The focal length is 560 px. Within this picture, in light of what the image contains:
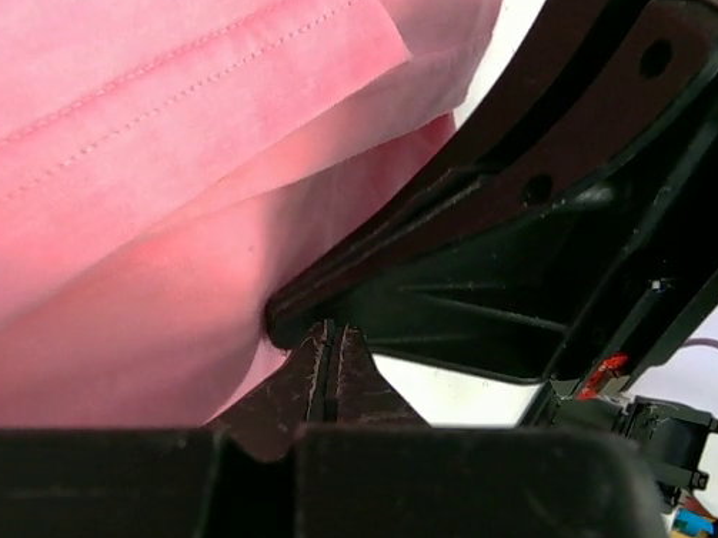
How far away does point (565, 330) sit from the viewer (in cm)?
15.0

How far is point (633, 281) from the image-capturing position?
13.6 centimetres

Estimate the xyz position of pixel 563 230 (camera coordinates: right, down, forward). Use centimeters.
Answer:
(5.2, -1.0, 14.2)

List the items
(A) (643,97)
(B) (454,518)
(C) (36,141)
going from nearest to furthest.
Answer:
(B) (454,518)
(C) (36,141)
(A) (643,97)

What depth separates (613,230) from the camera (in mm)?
132

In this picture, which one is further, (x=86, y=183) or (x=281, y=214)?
(x=281, y=214)

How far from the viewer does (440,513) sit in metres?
0.031

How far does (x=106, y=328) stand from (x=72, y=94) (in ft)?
0.169

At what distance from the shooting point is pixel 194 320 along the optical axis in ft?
0.461

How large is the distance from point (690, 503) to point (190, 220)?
476mm

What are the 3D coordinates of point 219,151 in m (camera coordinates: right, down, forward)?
(-0.028, -0.023, 0.112)

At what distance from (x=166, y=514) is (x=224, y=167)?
8.9 centimetres

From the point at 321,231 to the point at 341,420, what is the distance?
9.4 centimetres

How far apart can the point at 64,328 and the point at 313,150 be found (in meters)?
0.069

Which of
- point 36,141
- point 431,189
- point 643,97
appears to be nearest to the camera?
point 36,141

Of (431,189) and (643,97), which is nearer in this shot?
(643,97)

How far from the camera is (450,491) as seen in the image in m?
0.032

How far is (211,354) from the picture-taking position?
14.7 centimetres

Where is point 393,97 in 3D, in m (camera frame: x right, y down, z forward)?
(0.010, -0.048, 0.156)

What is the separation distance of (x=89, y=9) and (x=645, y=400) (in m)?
0.522

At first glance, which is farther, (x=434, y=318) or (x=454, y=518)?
(x=434, y=318)

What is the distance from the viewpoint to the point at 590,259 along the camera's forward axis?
139mm

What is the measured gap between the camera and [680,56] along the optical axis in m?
0.104
